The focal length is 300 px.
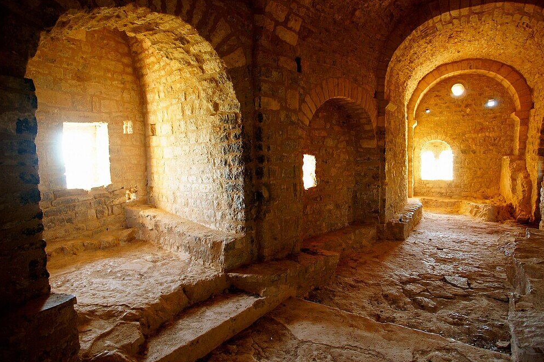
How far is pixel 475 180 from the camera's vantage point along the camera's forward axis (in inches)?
399

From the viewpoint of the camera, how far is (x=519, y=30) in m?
5.81

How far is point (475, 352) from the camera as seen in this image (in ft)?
7.95

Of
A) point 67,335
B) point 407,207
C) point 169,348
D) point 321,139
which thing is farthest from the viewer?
point 407,207

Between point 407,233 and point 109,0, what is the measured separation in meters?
6.81

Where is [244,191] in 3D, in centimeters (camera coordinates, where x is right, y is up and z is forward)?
(-31, -12, 354)

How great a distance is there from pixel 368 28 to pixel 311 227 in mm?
3801

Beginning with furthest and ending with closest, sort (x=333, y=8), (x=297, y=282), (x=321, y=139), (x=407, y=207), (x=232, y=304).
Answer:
1. (x=407, y=207)
2. (x=321, y=139)
3. (x=333, y=8)
4. (x=297, y=282)
5. (x=232, y=304)

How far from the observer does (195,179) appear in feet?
13.6

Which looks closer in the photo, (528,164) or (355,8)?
(355,8)

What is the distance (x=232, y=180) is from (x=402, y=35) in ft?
14.9

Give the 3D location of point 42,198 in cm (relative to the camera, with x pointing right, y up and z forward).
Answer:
(-309, -24, 420)

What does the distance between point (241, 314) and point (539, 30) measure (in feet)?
24.0

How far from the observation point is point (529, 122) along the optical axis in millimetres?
8608

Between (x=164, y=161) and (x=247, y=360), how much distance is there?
10.7 feet

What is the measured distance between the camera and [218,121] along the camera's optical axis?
3.71 meters

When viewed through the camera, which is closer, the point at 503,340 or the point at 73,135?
the point at 503,340

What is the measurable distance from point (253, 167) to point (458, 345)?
8.66ft

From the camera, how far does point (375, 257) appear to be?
18.3 ft

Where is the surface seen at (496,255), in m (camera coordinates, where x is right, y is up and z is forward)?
(4.29, -1.42, 5.58)

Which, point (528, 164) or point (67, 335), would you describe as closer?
point (67, 335)

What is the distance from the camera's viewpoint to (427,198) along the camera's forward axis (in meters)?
10.4

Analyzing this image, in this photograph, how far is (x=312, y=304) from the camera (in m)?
3.50
